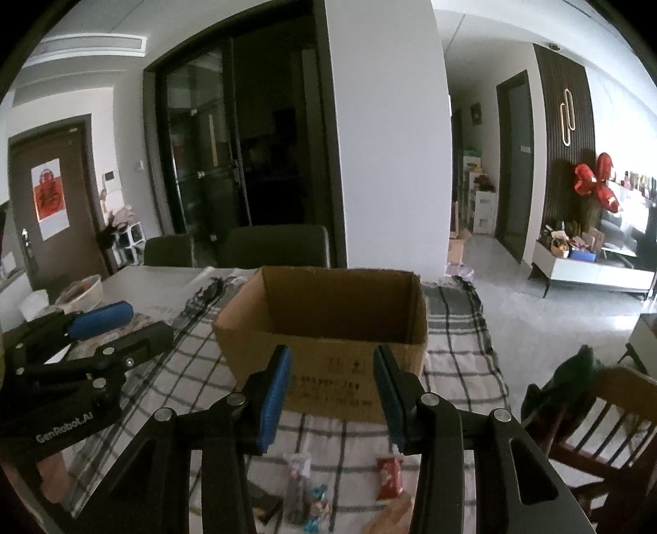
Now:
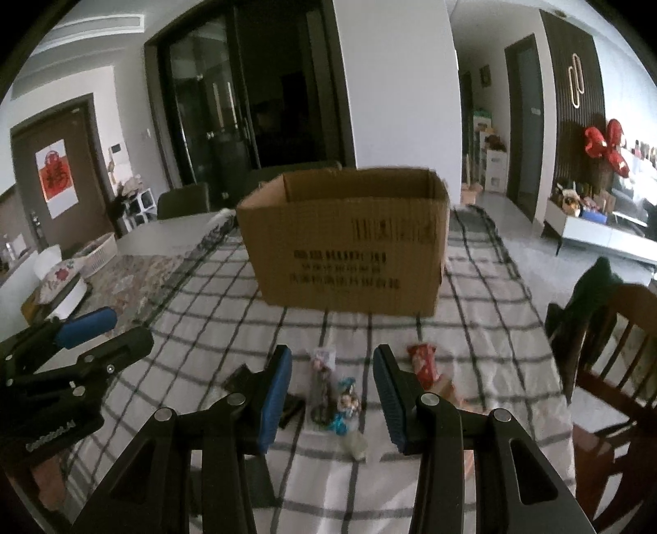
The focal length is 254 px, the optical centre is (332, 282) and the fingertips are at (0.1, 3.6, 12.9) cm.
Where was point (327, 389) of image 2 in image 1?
[302, 495]
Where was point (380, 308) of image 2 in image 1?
[355, 416]
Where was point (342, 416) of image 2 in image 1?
[314, 520]
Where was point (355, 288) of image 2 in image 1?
[331, 403]
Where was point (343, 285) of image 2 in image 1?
[318, 400]
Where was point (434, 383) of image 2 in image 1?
[397, 498]
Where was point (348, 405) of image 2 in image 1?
[320, 510]
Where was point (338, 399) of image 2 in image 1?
[312, 505]
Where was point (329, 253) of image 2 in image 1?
[305, 378]
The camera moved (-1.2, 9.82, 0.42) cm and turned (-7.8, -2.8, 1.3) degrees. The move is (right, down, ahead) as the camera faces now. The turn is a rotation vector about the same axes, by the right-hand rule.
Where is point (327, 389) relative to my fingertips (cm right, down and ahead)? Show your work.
In image 1: (302, 495)
Lens distortion: too large to triangulate
Estimated depth ≈ 22.4 cm
Right of the camera ≈ -0.4 cm
Down from the camera ≈ 10.0 cm
Offset = (right, down, depth) - fingertips = (-0.4, 10.0, 22.4) - (0.1, 3.6, 12.9) = (-0.5, 6.4, 9.5) cm
Would the fingertips close on that exact spot? no
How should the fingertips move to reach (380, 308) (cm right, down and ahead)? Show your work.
In image 1: (355, 416)
Lens distortion: too large to triangulate
Estimated depth ≈ 30.3 cm
Right of the camera ≈ 5.9 cm
Down from the camera ≈ 3.1 cm
Offset = (right, down, depth) - fingertips = (5.9, 3.1, 30.3) - (0.1, 3.6, 12.9) = (5.8, -0.5, 17.4) cm
Would the fingertips close on that exact spot? no
